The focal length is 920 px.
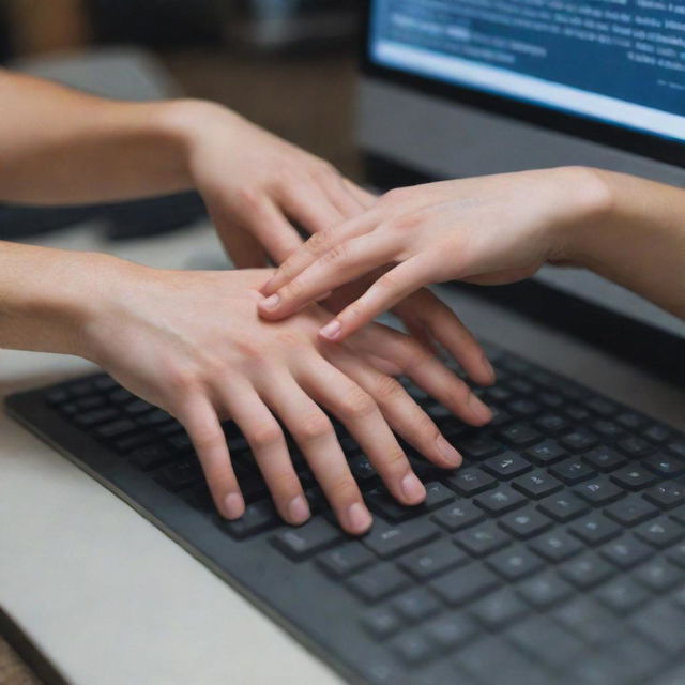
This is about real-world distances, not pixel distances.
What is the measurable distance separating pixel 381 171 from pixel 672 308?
32 cm

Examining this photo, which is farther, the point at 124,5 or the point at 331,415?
the point at 124,5

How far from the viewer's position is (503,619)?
0.35 metres

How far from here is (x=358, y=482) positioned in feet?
1.47

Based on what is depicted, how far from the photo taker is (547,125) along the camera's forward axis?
60 cm

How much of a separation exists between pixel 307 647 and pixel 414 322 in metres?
0.23

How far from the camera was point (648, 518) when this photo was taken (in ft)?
1.36

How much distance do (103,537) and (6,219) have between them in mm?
448

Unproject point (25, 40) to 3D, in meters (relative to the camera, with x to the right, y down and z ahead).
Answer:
(-0.70, -0.67, 2.05)

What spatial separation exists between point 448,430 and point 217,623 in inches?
6.9

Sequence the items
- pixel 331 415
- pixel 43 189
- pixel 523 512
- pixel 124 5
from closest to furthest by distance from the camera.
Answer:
pixel 523 512, pixel 331 415, pixel 43 189, pixel 124 5

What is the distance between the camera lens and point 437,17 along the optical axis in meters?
0.67

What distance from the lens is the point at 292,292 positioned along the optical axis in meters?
0.47

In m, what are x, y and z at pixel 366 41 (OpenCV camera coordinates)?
(0.02, -0.24, 0.74)

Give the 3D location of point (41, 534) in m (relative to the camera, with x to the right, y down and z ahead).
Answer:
(-0.14, 0.09, 0.43)

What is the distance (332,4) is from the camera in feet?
7.46

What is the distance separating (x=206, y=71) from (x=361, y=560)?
1.69m

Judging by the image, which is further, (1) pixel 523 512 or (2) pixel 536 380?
(2) pixel 536 380

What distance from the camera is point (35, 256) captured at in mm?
514

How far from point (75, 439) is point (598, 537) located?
0.90 ft

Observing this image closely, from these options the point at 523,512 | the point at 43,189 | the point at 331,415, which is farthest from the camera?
the point at 43,189

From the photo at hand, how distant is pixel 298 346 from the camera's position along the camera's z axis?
47 cm
